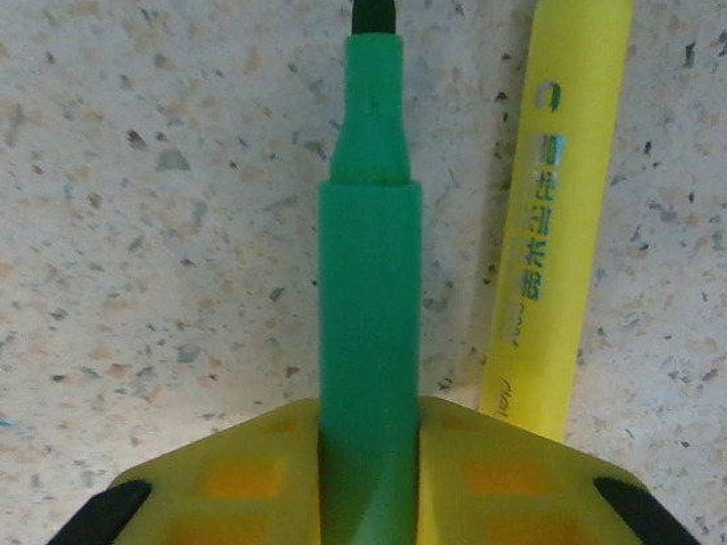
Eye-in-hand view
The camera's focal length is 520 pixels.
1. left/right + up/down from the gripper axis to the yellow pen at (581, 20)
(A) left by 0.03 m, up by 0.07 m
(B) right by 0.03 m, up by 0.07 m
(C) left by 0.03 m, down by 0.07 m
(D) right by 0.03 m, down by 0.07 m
(B) right by 0.03 m, up by 0.07 m
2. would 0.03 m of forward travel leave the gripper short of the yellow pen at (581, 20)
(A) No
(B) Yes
(A) No
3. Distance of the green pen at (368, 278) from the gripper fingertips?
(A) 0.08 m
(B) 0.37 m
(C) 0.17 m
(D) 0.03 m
(D) 0.03 m
